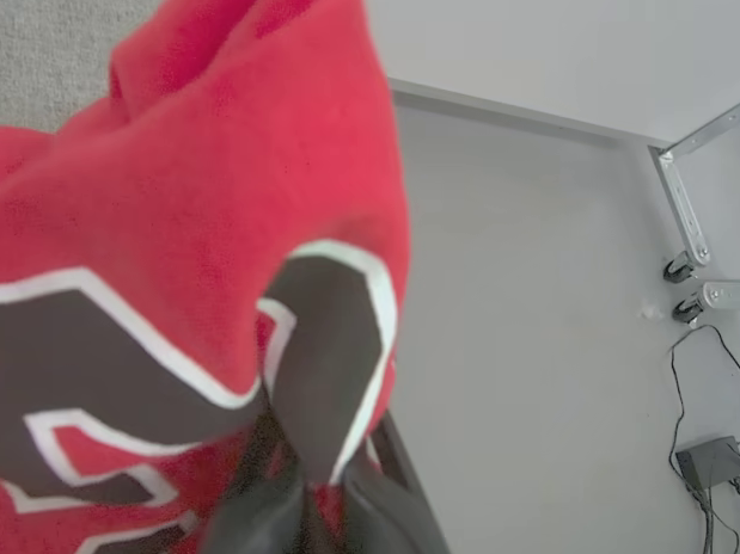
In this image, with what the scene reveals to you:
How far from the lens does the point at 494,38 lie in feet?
2.470

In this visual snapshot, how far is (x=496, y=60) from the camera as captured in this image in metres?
0.797

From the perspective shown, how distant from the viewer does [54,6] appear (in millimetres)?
235

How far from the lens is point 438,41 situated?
2.395 feet

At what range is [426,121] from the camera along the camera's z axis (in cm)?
88.2

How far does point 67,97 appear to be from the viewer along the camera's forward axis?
0.726 feet

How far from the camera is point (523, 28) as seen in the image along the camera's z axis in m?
0.753

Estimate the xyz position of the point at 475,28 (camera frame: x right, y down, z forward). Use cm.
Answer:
(12.3, -29.5, 72.5)

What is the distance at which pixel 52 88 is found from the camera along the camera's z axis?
21.9cm

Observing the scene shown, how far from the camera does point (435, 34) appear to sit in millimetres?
716
